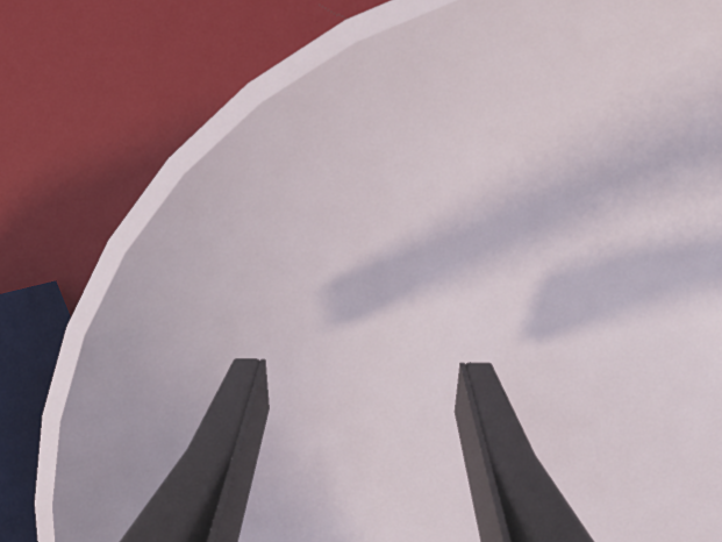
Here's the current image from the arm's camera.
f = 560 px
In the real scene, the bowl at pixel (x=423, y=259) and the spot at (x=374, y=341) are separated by 0.020 metres, point to point.
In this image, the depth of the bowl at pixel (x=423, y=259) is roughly 0.106 metres.
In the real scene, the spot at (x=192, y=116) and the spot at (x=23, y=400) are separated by 0.065 metres, point to point.
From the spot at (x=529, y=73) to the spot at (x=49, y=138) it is 0.100 metres.
